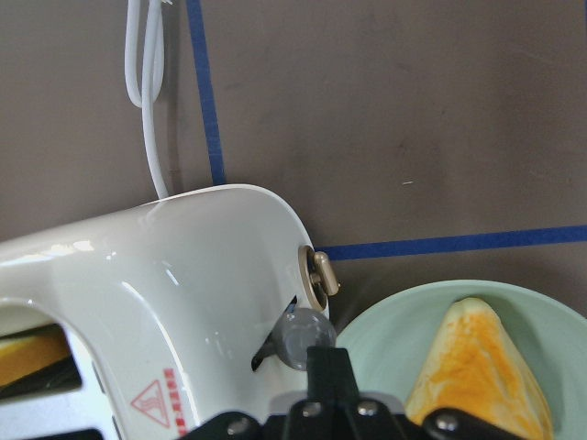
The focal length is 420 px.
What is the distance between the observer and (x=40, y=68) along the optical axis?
0.310 m

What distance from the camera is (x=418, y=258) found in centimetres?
27.8

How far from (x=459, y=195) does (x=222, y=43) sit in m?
0.184

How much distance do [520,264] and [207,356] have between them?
0.696 ft

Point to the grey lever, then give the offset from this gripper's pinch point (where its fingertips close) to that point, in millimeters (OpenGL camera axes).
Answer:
[300,335], offset (-10, 16, 3)

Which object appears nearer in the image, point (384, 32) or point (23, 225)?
point (384, 32)

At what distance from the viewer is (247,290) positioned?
16.5cm

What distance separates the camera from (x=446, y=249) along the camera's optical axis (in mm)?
273

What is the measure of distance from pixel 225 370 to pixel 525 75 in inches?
9.23

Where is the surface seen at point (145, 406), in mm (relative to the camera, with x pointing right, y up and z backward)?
(-52, -64, -143)

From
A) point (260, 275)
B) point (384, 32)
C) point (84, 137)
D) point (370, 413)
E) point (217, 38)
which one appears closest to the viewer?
point (370, 413)

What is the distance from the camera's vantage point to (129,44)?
0.275m

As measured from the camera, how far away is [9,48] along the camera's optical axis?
1.026 feet

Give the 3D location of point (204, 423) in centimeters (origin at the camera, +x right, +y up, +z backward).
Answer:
(-2.4, -5.2, -10.6)

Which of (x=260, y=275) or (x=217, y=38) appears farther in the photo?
(x=217, y=38)

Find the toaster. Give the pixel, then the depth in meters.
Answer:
(165, 274), 0.140 meters

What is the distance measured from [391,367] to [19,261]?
232 mm

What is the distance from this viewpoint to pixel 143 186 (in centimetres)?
30.9

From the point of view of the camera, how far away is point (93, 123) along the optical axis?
0.309 metres
